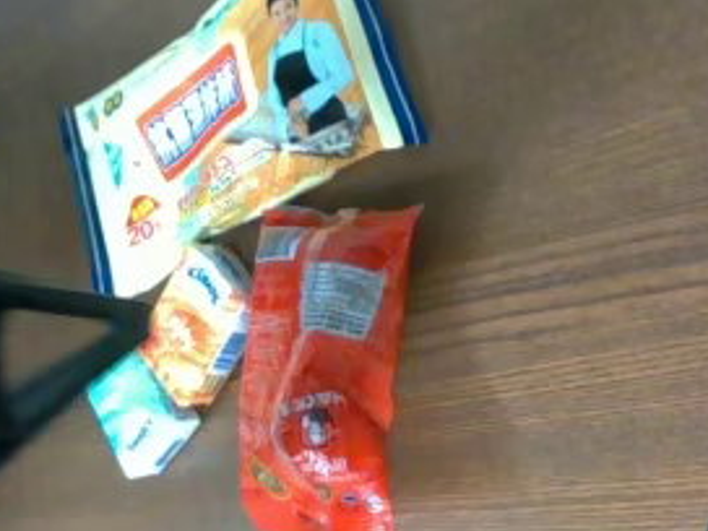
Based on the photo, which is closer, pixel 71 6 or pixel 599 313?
pixel 599 313

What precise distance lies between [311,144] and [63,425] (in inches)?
11.22

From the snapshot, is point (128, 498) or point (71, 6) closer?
point (128, 498)

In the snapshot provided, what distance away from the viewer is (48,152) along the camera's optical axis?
0.599 m

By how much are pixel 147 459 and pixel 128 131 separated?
0.617 feet

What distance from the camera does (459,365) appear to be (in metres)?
0.379

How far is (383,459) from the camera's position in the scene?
1.192 feet

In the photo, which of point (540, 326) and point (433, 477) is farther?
point (433, 477)

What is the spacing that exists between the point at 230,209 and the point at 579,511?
22.4 cm

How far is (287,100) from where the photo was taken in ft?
1.346

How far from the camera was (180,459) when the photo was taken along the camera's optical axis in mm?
485

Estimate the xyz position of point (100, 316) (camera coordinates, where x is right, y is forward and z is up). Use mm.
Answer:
(-90, 293, -18)

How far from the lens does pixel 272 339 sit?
391 millimetres

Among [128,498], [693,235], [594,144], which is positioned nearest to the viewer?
[693,235]

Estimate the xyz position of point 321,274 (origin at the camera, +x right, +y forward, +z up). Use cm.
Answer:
(-1.5, 37.4, -0.4)

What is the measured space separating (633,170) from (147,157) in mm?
271

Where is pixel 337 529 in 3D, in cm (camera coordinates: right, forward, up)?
(-0.8, 37.1, -11.4)

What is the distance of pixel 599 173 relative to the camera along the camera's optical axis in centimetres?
34.7

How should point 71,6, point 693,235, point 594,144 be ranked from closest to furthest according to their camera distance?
point 693,235 < point 594,144 < point 71,6

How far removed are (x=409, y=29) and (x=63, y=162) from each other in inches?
11.63

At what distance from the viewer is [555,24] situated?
1.192ft

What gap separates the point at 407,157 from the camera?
40.5 cm

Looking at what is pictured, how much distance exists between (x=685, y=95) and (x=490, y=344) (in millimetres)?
127
